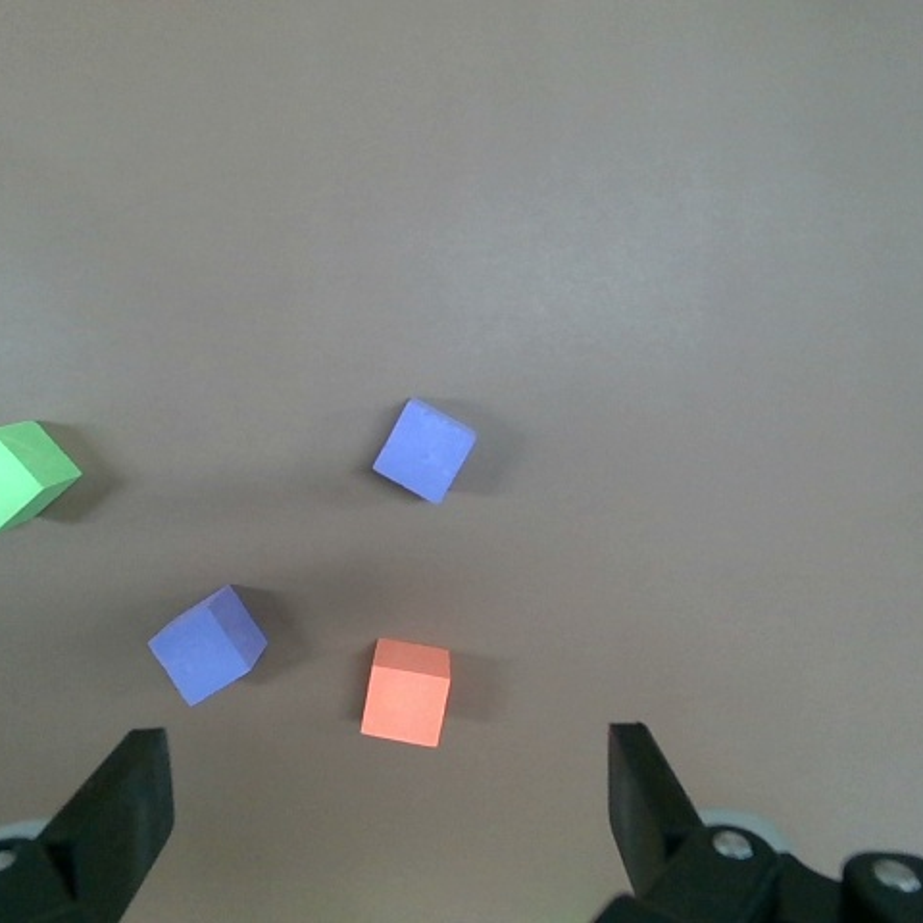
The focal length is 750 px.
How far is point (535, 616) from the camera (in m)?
0.634
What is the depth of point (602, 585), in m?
0.629
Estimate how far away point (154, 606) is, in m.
0.640
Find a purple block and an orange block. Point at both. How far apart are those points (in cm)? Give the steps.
Purple block: pixel (212, 645), depth ≈ 57.1 cm
Orange block: pixel (408, 683), depth ≈ 58.8 cm
Difference in the image plane ≈ 15.4 cm
Depth difference = 58.8 - 57.1 = 1.7 cm
Distance = sqrt(difference in the image plane^2 + depth difference^2) = sqrt(15.4^2 + 1.7^2) = 15.5 cm
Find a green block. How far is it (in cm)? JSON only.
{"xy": [10, 472], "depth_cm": 56.0}
